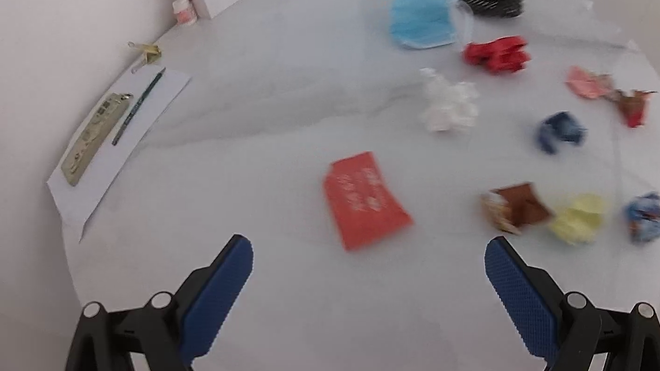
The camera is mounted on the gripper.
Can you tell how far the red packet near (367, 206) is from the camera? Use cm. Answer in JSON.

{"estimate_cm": 22.5}

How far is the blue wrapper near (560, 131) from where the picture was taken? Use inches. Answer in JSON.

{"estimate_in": 10.5}

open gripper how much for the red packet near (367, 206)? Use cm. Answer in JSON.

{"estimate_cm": 5.1}

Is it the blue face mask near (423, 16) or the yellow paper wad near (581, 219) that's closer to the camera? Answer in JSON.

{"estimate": "yellow paper wad"}

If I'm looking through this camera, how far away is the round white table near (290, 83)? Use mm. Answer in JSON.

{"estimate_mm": 321}

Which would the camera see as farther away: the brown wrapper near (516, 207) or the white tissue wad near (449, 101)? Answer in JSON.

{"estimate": "white tissue wad"}

